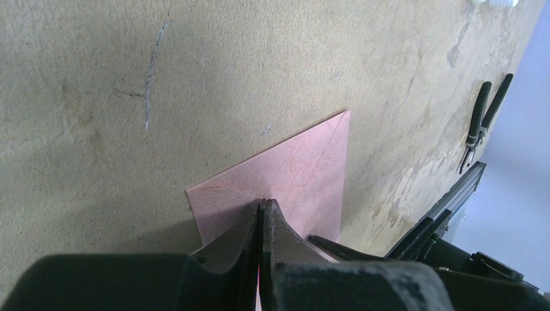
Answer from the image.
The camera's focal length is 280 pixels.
State the distance between the gripper fingertips and the envelope near <292, 174>. I need it in cm. Reply in plain English.
The gap between the jaw tips and the envelope near <292, 174> is about 2.5 cm.

